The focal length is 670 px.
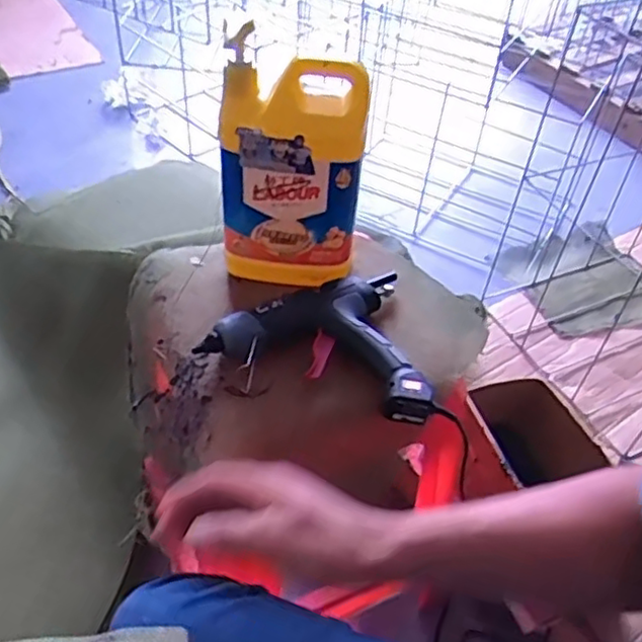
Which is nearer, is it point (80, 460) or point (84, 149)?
point (80, 460)

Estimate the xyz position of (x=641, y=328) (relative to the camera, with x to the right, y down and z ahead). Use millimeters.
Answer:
(619, 15, 1299)

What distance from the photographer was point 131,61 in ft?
6.96

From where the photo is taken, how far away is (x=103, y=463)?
3.508ft

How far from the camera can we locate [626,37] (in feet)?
6.99

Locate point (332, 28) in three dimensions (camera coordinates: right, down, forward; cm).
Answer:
(2.6, -66.0, 151.8)

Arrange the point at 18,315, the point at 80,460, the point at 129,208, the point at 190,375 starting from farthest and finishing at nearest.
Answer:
the point at 129,208
the point at 18,315
the point at 80,460
the point at 190,375

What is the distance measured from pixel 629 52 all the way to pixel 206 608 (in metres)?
2.21

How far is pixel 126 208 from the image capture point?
4.465ft

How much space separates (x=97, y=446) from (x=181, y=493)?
65.8 cm

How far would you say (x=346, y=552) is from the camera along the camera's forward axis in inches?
17.20

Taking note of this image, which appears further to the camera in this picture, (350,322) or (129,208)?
(129,208)

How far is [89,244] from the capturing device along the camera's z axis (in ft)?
4.43

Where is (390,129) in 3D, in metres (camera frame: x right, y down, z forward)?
(0.193, -0.533, 1.866)

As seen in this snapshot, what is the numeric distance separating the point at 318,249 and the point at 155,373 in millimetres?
216

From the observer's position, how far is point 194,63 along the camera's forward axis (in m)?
1.67

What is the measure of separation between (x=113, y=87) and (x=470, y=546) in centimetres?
185.7

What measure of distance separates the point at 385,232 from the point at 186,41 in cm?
66.8

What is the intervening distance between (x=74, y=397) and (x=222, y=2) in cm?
115.3

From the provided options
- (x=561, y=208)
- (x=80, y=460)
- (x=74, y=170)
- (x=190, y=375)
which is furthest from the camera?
(x=74, y=170)

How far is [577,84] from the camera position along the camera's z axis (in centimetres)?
201.8

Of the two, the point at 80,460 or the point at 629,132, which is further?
the point at 629,132

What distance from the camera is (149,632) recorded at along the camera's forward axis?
0.41 meters
